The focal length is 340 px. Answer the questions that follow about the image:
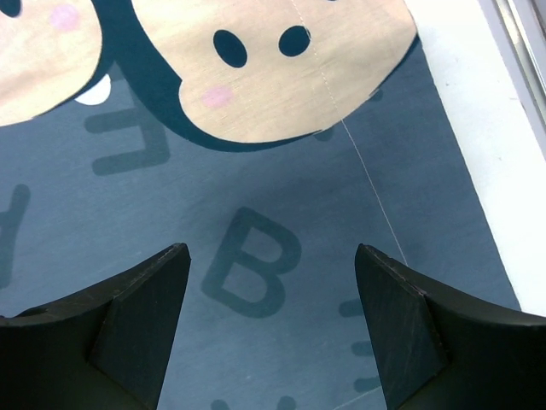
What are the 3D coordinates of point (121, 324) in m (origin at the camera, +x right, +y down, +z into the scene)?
(-0.038, 0.031, 0.085)

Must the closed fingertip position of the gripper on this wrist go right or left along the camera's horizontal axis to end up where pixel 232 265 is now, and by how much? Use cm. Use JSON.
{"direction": "left", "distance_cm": 2.1}

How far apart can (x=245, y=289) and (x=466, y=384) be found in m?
0.137

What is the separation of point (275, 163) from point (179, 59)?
7.3 centimetres

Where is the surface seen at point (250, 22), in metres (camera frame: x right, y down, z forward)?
(-0.010, -0.093, 0.172)

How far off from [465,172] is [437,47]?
0.227 ft

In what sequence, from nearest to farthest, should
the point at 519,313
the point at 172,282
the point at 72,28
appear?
the point at 519,313
the point at 172,282
the point at 72,28

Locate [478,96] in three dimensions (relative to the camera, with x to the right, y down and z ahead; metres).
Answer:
(0.113, -0.058, 0.181)

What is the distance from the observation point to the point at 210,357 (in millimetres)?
194

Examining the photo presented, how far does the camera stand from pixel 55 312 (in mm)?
73

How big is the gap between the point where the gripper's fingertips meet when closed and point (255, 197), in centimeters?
4.3

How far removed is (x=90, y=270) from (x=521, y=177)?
0.247 m

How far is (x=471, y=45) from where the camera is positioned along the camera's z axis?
7.02 inches

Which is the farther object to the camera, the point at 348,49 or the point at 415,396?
the point at 348,49

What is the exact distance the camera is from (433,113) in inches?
7.11

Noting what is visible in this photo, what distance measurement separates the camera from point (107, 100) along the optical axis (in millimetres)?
175

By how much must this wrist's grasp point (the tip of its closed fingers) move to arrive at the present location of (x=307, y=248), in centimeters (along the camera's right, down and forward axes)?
(2.1, 0.5, 3.9)

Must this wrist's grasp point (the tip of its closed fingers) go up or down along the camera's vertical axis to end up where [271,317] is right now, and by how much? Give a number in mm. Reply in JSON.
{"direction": "down", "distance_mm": 44}

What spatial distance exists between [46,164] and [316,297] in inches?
6.47

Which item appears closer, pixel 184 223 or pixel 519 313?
pixel 519 313

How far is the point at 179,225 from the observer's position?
18.4cm

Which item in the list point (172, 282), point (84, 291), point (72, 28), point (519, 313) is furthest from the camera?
point (72, 28)

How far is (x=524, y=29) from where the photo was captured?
0.181 m

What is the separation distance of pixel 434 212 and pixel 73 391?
0.595 feet

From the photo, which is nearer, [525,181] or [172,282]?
[172,282]

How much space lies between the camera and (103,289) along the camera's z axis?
91 mm

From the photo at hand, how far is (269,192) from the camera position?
0.183 meters
